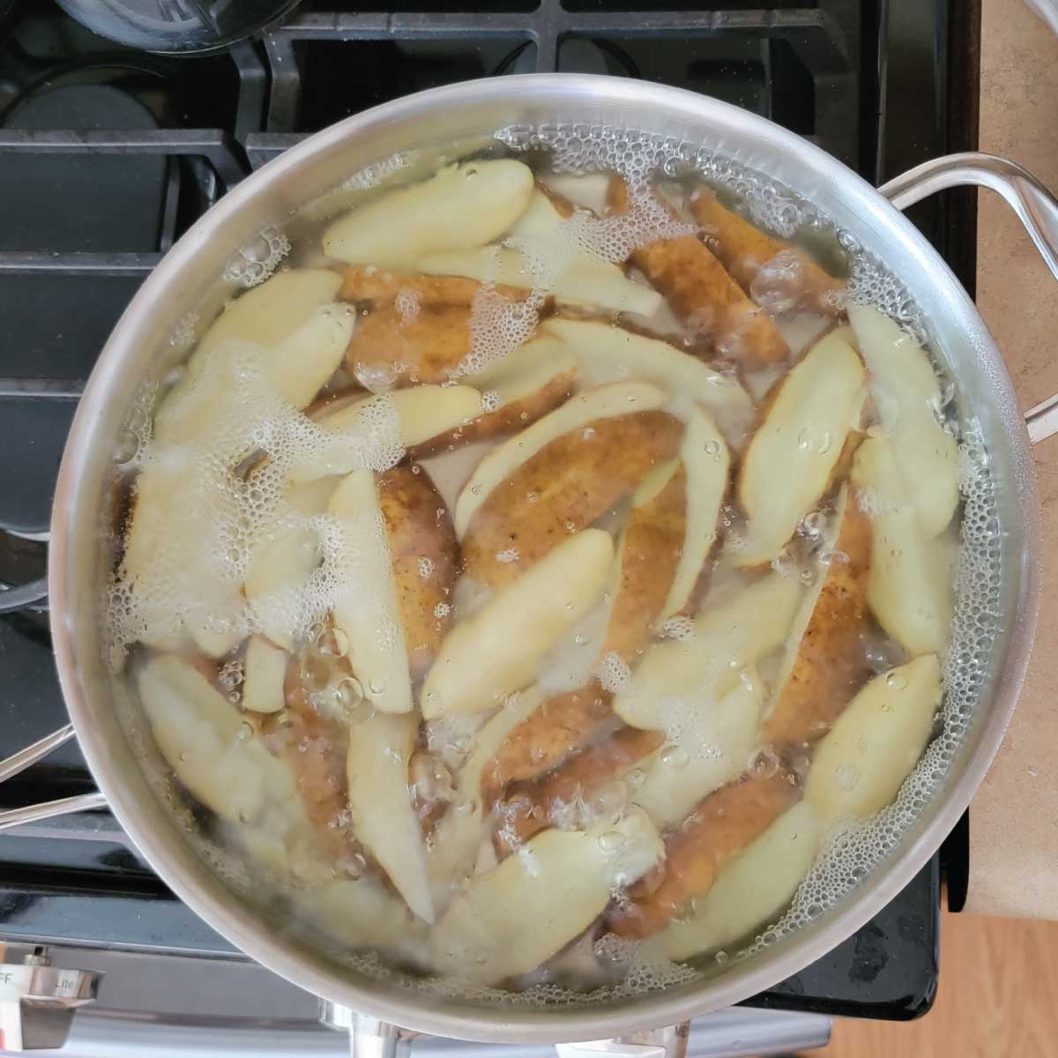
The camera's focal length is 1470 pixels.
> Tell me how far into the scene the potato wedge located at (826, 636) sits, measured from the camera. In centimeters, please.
45.3 cm, roughly.
